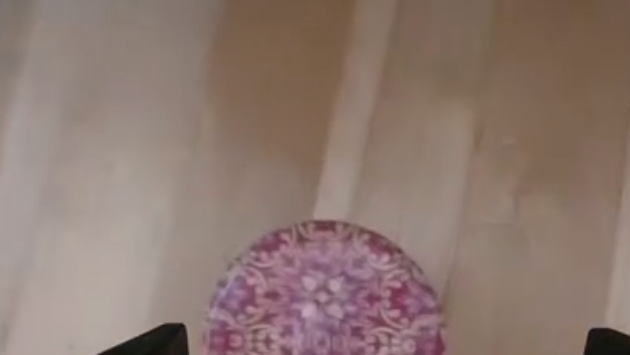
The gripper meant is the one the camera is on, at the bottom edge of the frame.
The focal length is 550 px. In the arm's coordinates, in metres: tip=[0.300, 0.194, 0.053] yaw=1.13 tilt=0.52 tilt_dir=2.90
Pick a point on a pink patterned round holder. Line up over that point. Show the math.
Pink patterned round holder: at (325, 322)
Where the gripper would land: (385, 348)
Error right in the picture ~ -0.014 m
Error up in the picture ~ 0.007 m
Picture right, in the arm's axes = (cos(yaw), sin(yaw)) = (cos(1.13), sin(1.13)) = (0.427, 0.904)
Picture up, in the arm's axes = (-sin(yaw), cos(yaw)) = (-0.904, 0.427)
Move = error right * picture right + error up * picture up = -0.014 * (0.427, 0.904) + 0.007 * (-0.904, 0.427) = (-0.012, -0.010) m
Target = tip + move = (0.300, 0.194) + (-0.012, -0.010) = (0.288, 0.184) m
Length of the move = sqrt((-0.012)**2 + (-0.010)**2) = 0.016 m
Lined up before the move (within 0.02 m)? 0.016 < 0.02, so yes
